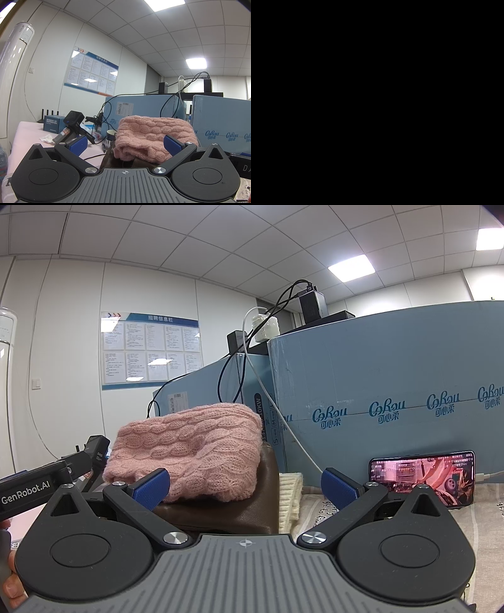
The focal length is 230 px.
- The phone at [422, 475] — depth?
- Approx. 0.24m
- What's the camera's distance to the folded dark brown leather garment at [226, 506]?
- Approx. 0.23m
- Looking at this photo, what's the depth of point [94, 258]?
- Approx. 1.60m
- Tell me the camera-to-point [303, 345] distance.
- Approx. 0.34m
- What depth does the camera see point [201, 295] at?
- Approx. 2.64m
